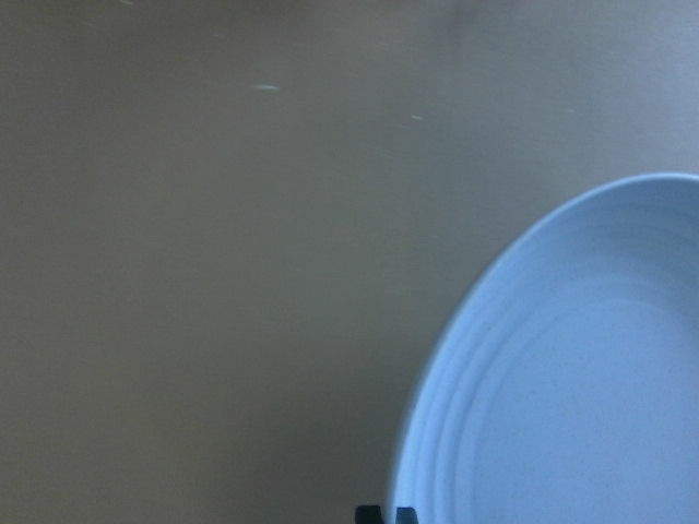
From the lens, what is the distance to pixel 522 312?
0.185 m

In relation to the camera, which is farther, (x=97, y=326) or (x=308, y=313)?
(x=308, y=313)

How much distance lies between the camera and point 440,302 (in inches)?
10.04

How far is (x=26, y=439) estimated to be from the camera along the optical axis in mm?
199

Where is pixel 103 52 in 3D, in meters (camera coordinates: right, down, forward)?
(-0.102, -0.088, 0.210)

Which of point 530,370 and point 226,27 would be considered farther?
point 226,27

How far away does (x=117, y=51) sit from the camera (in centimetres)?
21.2

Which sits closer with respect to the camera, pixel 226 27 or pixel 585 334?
pixel 585 334

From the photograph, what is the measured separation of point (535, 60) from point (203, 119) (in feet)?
0.584

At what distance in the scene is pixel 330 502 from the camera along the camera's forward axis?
238 millimetres

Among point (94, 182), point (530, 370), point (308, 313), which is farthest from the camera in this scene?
point (308, 313)

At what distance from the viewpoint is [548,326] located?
0.627 ft

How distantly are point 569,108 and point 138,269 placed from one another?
9.30 inches

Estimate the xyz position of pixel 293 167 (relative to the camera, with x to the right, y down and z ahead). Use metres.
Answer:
(-0.026, -0.045, 0.234)

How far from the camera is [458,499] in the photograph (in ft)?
0.584

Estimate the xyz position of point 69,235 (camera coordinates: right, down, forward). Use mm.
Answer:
(-114, -12, 206)

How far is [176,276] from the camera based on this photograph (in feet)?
0.715

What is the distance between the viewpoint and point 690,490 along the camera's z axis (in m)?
0.207

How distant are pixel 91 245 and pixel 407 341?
14.8cm

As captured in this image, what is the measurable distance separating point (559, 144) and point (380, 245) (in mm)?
118

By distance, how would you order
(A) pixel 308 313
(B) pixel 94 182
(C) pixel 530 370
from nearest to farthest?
(C) pixel 530 370 < (B) pixel 94 182 < (A) pixel 308 313

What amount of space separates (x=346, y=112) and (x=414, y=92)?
38 millimetres

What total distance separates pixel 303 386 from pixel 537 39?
8.67 inches
